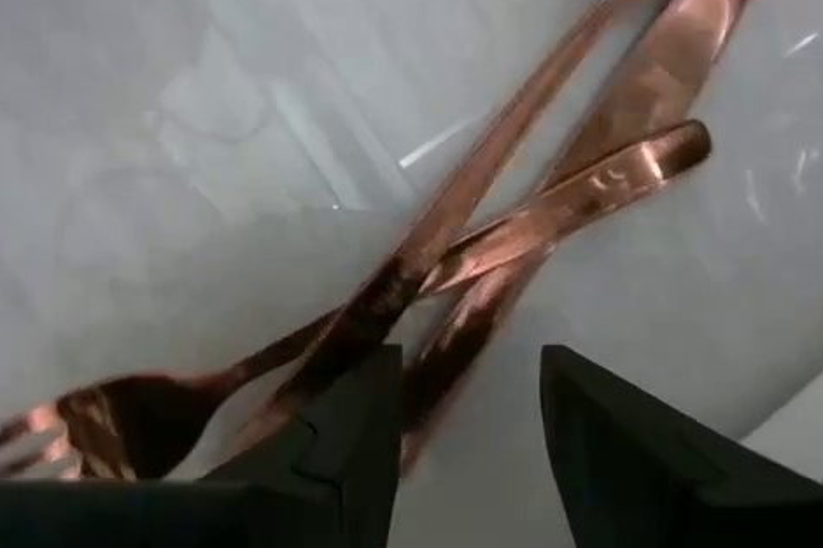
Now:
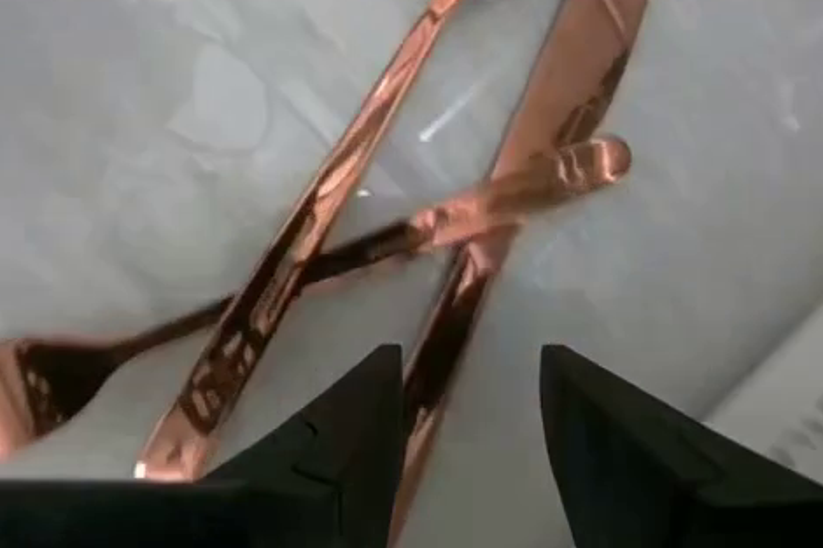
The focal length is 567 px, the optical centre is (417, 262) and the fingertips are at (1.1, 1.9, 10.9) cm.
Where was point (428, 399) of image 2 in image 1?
[429, 404]
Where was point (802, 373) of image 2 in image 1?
out of view
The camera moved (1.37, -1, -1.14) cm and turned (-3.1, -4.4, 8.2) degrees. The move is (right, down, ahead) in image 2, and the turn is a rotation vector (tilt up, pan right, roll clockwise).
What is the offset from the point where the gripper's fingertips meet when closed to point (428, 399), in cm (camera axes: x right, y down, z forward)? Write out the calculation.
In image 1: (429, 404)
Lens distortion: small
Corrected for the turn = (429, 404) rotated by (3.1, 4.4, -8.2) degrees = (490, 366)
Disparity in x = 490 - 428 = 62 px
Pixels from centre = 490 - 417 = 73 px
Depth = (focal length × move right - pixels from centre × move ahead) / disparity = (567 × 1.37 - 73 × (-1.14)) / 62 = (776.79 - (-83.22)) / 62 = 860.01 / 62 = 13.9 cm
Right of the camera = (x - centre x) × depth / focal length = (428 - 417) × 13.9 / 567 = 0.3 cm
Down from the camera = (y - centre y) × depth / focal length = (399 - 262) × 13.9 / 567 = 3.4 cm
Offset = (right, down, depth) - fingertips = (0.3, 3.4, 13.9) - (1.1, 1.9, 10.9) = (-0.8, 1.5, 3.0) cm
Would closing now pinch that exact spot? no
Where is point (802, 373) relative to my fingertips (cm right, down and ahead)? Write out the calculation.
In image 1: out of view, so can't triangulate
Depth ≈ 13.1 cm
Right of the camera = (x - centre x) × depth / focal length = (802 - 417) × 13.1 / 567 = 8.9 cm
Down from the camera = (y - centre y) × depth / focal length = (373 - 262) × 13.1 / 567 = 2.6 cm
Offset = (right, down, depth) - fingertips = (8.9, 2.6, 13.1) - (1.1, 1.9, 10.9) = (7.8, 0.7, 2.2) cm
Would closing now pinch that exact spot? no
